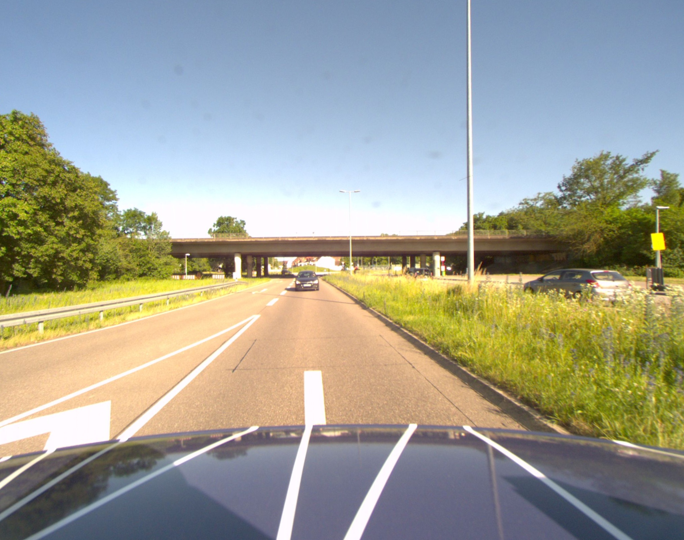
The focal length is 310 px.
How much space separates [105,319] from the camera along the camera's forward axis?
10.4 meters

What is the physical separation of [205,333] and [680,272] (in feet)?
160

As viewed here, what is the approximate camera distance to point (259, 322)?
32.0 ft

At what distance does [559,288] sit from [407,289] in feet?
20.4

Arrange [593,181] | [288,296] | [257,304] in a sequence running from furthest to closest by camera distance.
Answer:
[593,181] → [288,296] → [257,304]

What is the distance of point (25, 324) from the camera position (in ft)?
23.5

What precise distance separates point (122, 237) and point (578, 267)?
209 feet

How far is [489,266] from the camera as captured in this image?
78.9 m

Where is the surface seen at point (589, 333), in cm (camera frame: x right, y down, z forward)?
(376, 97, 519)

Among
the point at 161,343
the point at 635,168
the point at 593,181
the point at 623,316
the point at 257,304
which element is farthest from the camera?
the point at 593,181

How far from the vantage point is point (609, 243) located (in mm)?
46242

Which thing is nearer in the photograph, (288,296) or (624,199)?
(288,296)

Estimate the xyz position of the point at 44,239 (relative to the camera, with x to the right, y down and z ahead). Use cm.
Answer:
(-1613, -167, 1494)

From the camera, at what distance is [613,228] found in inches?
1755

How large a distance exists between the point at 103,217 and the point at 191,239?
31.9 meters

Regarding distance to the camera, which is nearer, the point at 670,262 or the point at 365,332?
the point at 365,332

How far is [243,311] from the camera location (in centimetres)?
1248

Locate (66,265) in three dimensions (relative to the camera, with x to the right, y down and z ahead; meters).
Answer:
(-16.61, -0.28, 16.73)

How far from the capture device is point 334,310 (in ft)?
39.5

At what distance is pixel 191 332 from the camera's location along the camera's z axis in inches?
328

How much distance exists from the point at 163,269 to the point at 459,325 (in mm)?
46880

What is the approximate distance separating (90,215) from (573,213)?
54.2m
